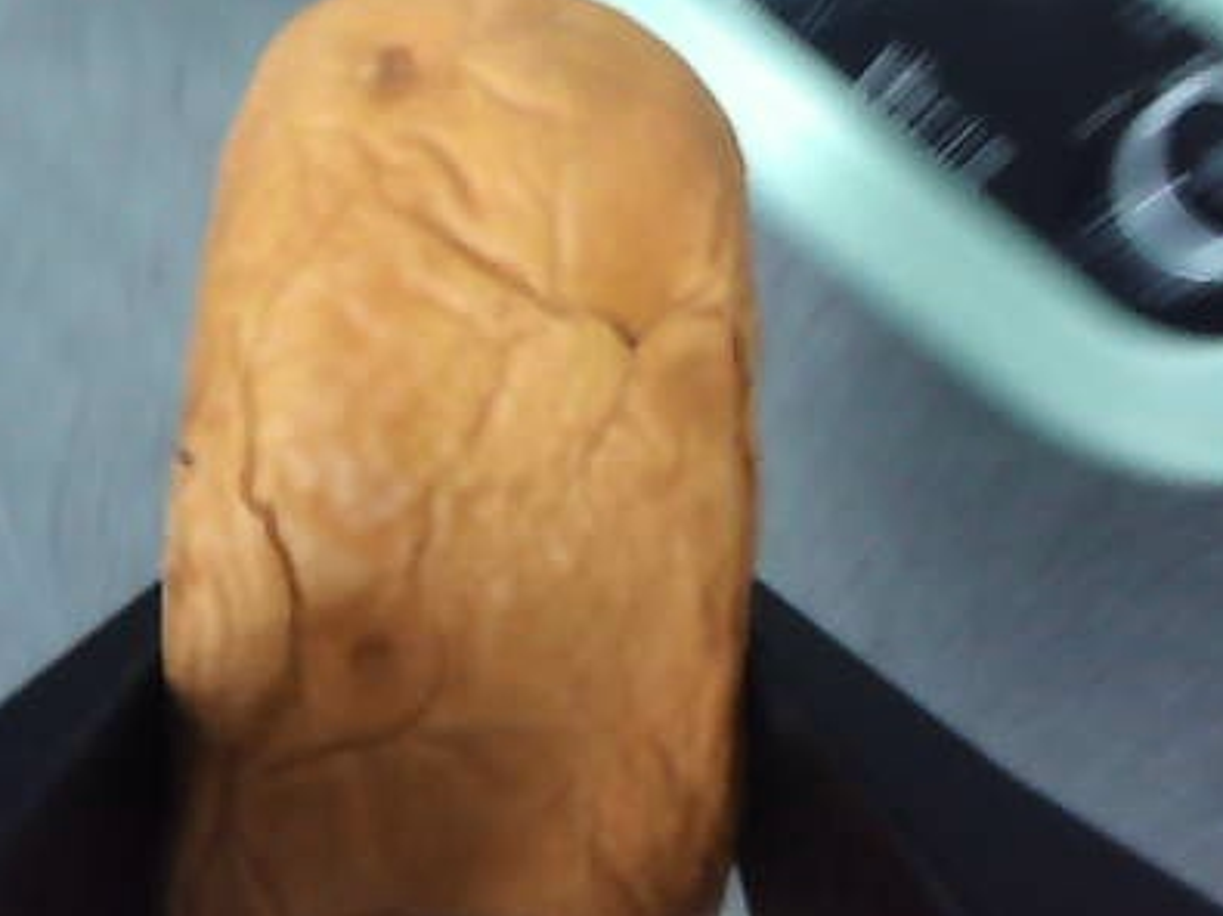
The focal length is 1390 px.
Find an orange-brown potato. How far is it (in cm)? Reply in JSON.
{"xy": [462, 552], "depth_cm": 8.9}
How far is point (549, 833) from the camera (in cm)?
8.9
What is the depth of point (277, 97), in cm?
10.9
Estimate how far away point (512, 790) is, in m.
0.088
